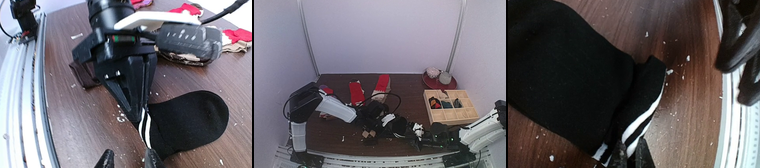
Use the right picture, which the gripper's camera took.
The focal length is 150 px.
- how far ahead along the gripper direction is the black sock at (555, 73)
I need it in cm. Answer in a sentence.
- The forward offset of the black sock at (555, 73) from the gripper's fingertips along the tool axis is 1.4 centimeters.
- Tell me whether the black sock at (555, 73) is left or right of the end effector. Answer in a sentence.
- Relative to my fingers, the black sock at (555, 73) is on my left.
